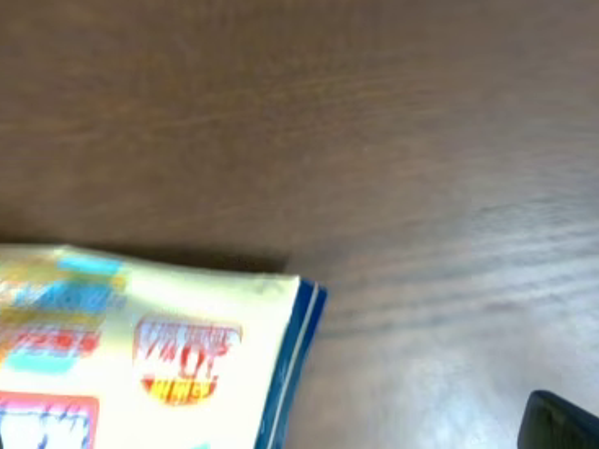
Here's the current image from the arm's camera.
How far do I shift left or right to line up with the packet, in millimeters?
48 mm to the left

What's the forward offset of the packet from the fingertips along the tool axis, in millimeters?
~81 mm

